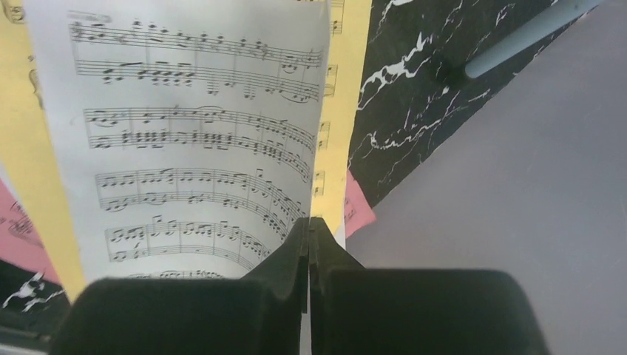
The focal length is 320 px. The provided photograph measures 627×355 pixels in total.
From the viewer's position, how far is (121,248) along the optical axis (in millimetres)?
211

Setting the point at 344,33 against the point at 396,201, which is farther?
the point at 396,201

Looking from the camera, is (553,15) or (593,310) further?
(593,310)

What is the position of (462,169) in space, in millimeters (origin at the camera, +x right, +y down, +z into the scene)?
(153, -11, 329)

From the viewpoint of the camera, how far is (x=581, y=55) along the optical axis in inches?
13.22

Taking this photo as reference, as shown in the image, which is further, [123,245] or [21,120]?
[123,245]

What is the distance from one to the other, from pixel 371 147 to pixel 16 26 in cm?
23.1

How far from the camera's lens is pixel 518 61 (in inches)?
12.14

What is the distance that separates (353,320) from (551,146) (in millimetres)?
350

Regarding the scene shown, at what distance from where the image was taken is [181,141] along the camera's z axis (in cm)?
19.2

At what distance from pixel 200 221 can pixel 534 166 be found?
0.974ft

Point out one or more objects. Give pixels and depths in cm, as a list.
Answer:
- white sheet-music page [185, 148]: 19.4 cm
- yellow page [344, 111]: 24.2 cm
- pink page [358, 207]: 31.0 cm

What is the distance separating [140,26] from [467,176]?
0.302 metres

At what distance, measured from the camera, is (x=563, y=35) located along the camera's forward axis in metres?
0.333

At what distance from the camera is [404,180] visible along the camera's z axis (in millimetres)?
325

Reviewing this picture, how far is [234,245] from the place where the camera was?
218 mm

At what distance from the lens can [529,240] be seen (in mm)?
267

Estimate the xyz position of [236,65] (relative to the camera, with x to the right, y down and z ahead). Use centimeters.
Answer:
(-4.3, -6.4, 17.8)
